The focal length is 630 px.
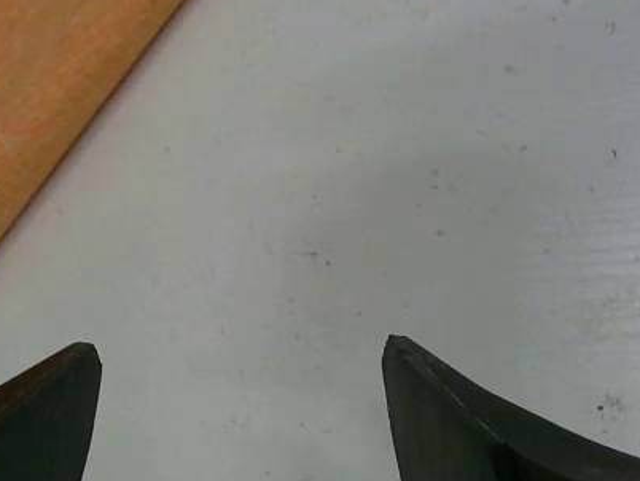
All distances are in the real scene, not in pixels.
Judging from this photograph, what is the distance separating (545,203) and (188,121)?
0.17m

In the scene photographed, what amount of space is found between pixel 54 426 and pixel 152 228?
0.20 metres

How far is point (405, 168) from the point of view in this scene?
0.794 feet

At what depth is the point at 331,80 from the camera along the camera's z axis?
268 mm

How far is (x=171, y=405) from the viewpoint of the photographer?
0.27 m

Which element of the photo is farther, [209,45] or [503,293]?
[209,45]

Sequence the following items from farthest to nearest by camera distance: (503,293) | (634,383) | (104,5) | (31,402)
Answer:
(104,5) → (503,293) → (634,383) → (31,402)

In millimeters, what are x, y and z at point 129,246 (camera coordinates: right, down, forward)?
(-94, 3, 305)

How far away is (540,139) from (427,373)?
5.10 inches

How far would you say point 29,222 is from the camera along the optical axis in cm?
35.1

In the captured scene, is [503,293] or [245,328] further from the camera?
[245,328]

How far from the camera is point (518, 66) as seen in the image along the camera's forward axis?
0.23 m

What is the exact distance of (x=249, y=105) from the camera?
28.8 centimetres

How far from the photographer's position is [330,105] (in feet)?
0.87

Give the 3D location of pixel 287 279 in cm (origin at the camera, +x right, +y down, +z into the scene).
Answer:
(-1.4, 1.6, 25.6)

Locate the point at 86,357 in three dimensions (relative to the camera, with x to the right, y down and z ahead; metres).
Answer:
(-0.051, 0.026, 0.133)

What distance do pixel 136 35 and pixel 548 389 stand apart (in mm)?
256

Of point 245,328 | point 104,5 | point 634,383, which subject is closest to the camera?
point 634,383

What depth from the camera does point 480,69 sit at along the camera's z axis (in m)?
0.24

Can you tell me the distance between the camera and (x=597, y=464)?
0.08 metres

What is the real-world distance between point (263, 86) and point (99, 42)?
0.11 m

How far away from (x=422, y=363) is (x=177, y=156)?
0.689ft
